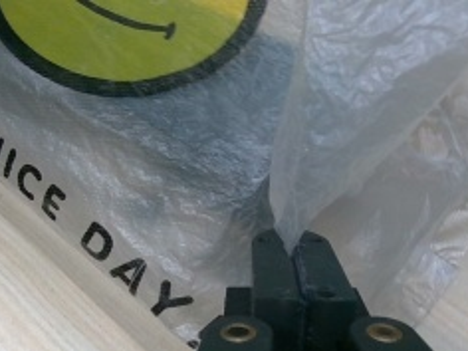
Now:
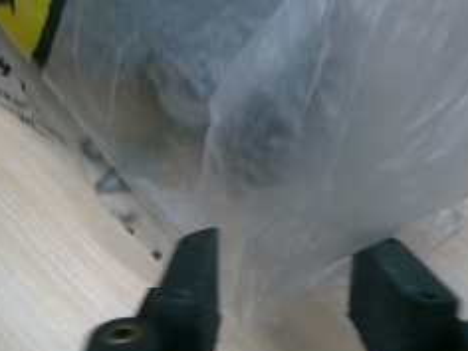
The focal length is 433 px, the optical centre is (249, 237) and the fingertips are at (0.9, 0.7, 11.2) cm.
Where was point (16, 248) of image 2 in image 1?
[6, 314]
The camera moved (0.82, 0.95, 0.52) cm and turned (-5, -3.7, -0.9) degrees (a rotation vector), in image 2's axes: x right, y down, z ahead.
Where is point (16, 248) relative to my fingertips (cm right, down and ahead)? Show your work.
In image 1: (6, 314)
Lens distortion: small
Without the rotation = (6, 314) rotated by (5, 3.7, 0.9) degrees = (43, 270)
Parallax in x = 43 - 16 = 27 px
Pixels from centre = 43 - 249 = -206 px
Depth = (focal length * move right - pixels from centre * move ahead) / parallax = (433 * 0.82 - (-206) * 0.52) / 27 = (355.06 - (-107.12)) / 27 = 462.18 / 27 = 17.1 cm
Right of the camera = (x - centre x) * depth / focal length = (16 - 249) * 17.1 / 433 = -9.2 cm
Down from the camera = (y - centre y) * depth / focal length = (248 - 237) * 17.1 / 433 = 0.4 cm
Offset = (right, down, depth) - fingertips = (-9.2, 0.4, 17.1) - (0.9, 0.7, 11.2) = (-10.1, -0.3, 5.9) cm
Between the fingers? no
